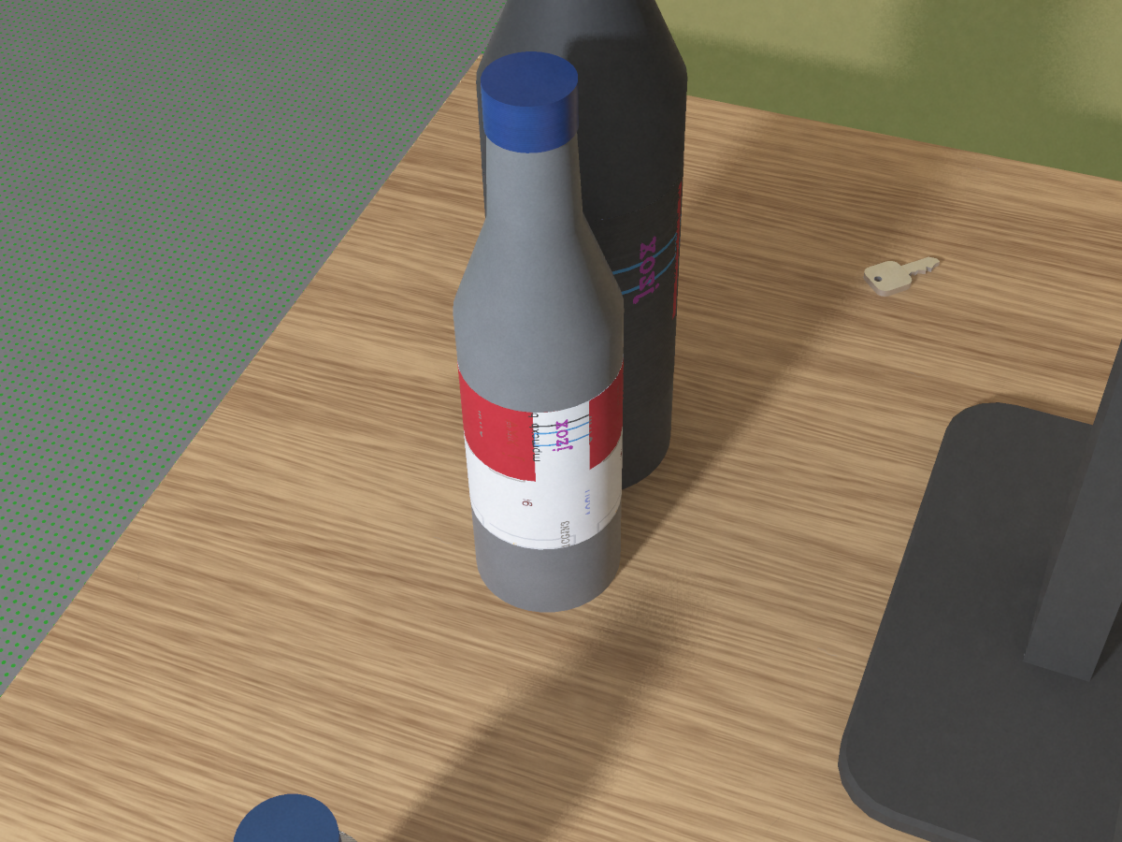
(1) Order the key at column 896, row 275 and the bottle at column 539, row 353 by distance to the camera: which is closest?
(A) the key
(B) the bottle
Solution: B
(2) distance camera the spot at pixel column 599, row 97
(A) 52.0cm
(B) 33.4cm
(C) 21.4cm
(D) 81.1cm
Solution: A
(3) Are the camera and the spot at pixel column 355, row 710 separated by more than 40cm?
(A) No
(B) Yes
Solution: B
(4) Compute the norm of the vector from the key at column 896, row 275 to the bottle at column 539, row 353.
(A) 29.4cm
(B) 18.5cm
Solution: A
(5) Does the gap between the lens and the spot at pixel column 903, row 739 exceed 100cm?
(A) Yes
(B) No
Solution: B
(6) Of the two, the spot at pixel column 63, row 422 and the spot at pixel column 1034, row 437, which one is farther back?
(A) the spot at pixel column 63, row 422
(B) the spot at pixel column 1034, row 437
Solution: A
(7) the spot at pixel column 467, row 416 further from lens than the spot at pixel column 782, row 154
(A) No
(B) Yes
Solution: A
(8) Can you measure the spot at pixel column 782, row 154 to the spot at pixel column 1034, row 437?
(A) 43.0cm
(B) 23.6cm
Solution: B
